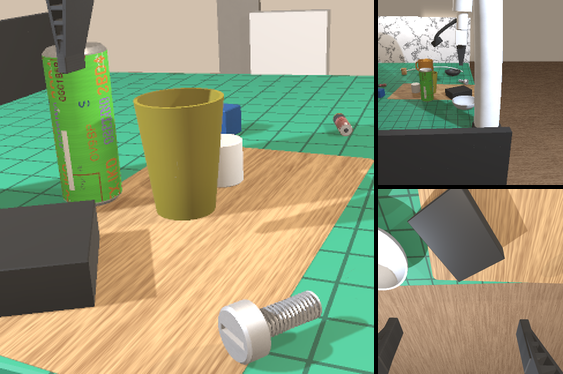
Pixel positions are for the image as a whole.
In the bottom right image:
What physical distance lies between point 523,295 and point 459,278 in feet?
3.661

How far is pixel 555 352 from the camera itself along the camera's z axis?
1671mm

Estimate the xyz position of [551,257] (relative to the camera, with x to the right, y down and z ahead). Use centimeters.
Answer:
(11.5, -3.4, 24.1)

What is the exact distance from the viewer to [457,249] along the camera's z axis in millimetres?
208

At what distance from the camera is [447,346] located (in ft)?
5.653

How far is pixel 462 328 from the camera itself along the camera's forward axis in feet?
5.042

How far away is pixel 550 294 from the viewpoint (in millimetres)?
1249

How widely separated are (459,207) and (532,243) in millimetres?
111

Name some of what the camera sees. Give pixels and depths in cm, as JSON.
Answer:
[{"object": "box", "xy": [458, 234], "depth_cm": 19.7}]

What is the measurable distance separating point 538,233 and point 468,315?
1267mm

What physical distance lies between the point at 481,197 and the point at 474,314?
127.7 centimetres

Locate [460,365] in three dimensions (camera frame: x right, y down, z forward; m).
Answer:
(-0.108, 0.937, 1.928)

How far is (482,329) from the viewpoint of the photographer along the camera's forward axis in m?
1.536

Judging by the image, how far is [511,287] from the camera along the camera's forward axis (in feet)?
4.045

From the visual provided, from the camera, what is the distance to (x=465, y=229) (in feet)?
0.633
